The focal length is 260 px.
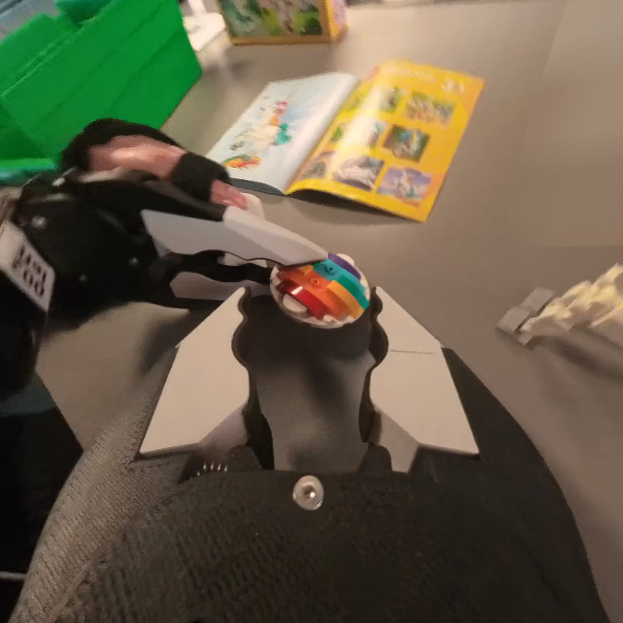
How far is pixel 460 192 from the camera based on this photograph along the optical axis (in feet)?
0.629

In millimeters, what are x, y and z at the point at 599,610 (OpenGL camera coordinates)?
(44, -46, -40)

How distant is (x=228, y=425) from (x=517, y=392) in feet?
0.464

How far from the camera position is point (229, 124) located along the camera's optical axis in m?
0.314

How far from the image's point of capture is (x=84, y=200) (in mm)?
127

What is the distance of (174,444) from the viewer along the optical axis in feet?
0.205

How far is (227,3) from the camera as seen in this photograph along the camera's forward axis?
1.220 ft

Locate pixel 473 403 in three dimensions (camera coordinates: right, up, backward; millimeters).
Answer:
(44, -25, -72)

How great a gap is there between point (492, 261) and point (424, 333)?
0.344 ft

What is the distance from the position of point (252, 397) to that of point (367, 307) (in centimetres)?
11.3

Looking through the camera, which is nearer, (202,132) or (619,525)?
(619,525)

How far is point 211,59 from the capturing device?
0.415 metres

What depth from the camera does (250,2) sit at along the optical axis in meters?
0.354

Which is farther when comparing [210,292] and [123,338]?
[123,338]

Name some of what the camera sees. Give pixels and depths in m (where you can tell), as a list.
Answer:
- white unicorn legs (573, 313): 0.109 m
- green bin (84, 84): 0.262 m
- grey bench (506, 236)
- open instruction booklet (354, 141): 0.223 m

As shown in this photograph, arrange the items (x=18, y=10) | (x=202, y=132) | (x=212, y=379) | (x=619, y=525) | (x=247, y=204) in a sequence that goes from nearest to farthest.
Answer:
1. (x=212, y=379)
2. (x=619, y=525)
3. (x=247, y=204)
4. (x=202, y=132)
5. (x=18, y=10)

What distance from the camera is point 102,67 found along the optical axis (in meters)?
0.274

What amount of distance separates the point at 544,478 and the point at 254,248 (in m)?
0.143
